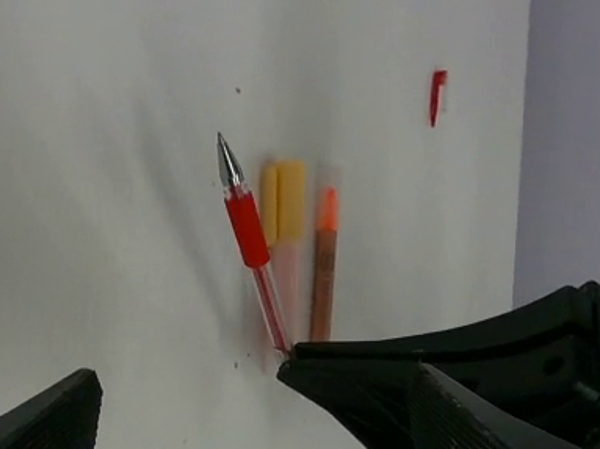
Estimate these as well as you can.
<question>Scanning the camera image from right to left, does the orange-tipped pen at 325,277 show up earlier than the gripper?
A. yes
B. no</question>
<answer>A</answer>
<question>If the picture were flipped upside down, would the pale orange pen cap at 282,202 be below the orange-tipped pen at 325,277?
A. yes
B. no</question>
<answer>A</answer>
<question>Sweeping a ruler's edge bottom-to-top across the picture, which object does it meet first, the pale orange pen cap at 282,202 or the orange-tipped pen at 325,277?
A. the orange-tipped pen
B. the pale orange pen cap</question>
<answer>A</answer>
